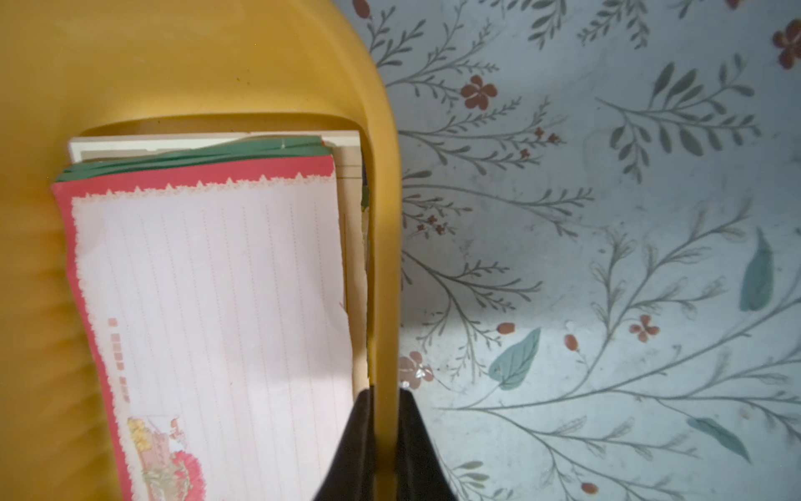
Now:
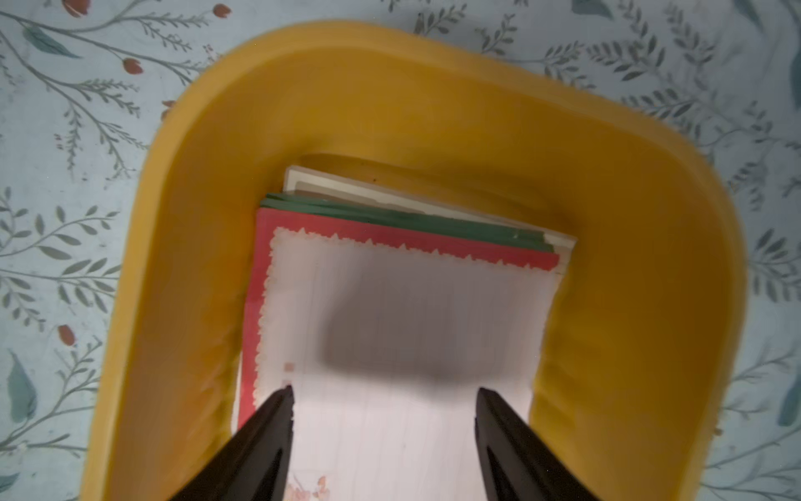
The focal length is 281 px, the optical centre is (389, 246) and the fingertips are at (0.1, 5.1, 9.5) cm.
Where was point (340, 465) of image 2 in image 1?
[185, 408]
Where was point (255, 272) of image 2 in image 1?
[67, 243]
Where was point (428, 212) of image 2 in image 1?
[194, 147]
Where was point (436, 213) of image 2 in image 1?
[201, 146]
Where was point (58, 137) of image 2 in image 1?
out of view
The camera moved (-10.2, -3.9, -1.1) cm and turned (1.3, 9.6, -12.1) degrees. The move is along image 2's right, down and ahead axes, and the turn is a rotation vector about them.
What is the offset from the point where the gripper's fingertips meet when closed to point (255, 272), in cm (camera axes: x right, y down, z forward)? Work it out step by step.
Match in image 1: (67, 243)
Lens distortion: small
Corrected for the turn = (67, 243) rotated by (-1.3, -9.6, 12.1) degrees = (-58, 159)
Shift in x = -58 − 255 = -313 px
Pixels from centre = -58 − 389 = -447 px
Depth = (focal length × move right − pixels from centre × move ahead) ÷ shift = (281 × (-10.2) − (-447) × (-1.1)) ÷ (-313) = (-2866.2 − 491.7) ÷ (-313) = -3357.9 ÷ (-313) = 10.7 cm
Right of the camera = (x − centre x) × depth ÷ focal length = (255 − 389) × 10.7 ÷ 281 = -5.1 cm
Down from the camera = (y − centre y) × depth ÷ focal length = (272 − 246) × 10.7 ÷ 281 = 1.0 cm
Offset = (right, down, depth) − fingertips = (-5.1, 1.0, 10.7) − (0.1, 5.1, 9.5) = (-5.2, -4.1, 1.2) cm
Between the fingers? no
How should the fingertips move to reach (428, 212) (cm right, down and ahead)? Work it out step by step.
Match in image 1: (194, 147)
Lens distortion: small
Corrected for the turn = (194, 147) rotated by (-1.3, -9.6, 12.1) degrees = (147, 92)
Shift in x = 147 − 428 = -281 px
Pixels from centre = 147 − 389 = -242 px
Depth = (focal length × move right − pixels from centre × move ahead) ÷ shift = (281 × (-10.2) − (-242) × (-1.1)) ÷ (-281) = (-2866.2 − 266.2) ÷ (-281) = -3132.4 ÷ (-281) = 11.1 cm
Right of the camera = (x − centre x) × depth ÷ focal length = (428 − 389) × 11.1 ÷ 281 = 1.5 cm
Down from the camera = (y − centre y) × depth ÷ focal length = (212 − 246) × 11.1 ÷ 281 = -1.3 cm
Offset = (right, down, depth) − fingertips = (1.5, -1.3, 11.1) − (0.1, 5.1, 9.5) = (1.4, -6.4, 1.6) cm
Between the fingers? no
